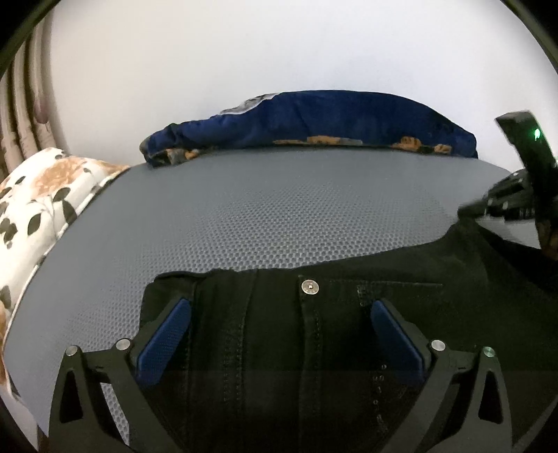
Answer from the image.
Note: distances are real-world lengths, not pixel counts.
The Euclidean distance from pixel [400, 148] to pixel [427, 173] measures 10.3 cm.
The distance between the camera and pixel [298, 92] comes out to 36.2 cm.
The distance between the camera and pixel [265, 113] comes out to 35.8 cm.
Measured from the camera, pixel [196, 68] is 38.0 cm away.
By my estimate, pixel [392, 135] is 35.9 cm from the camera.
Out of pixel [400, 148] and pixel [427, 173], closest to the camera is pixel [427, 173].
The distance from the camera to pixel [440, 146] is 35.7 cm.
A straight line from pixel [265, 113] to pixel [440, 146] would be 39.6 cm long.
